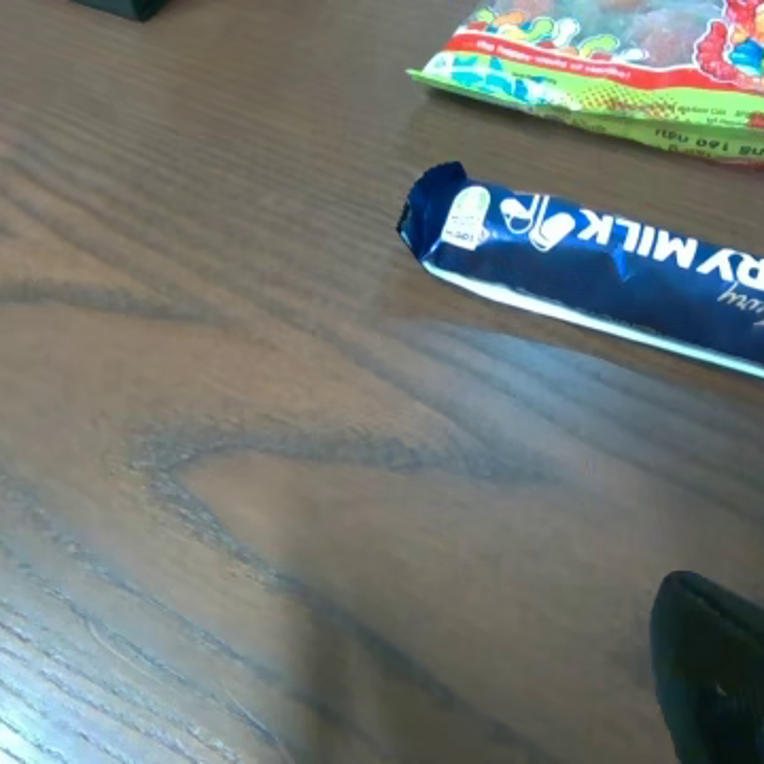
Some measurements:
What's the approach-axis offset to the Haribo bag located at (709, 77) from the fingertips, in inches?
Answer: 6.7 in.
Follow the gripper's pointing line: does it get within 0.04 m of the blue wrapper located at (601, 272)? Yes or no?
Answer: No.
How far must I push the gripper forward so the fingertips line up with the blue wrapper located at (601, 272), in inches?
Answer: 4.4 in.
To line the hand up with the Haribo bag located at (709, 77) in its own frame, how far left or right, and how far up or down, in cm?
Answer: Right by 12.9 cm and up by 6.8 cm.
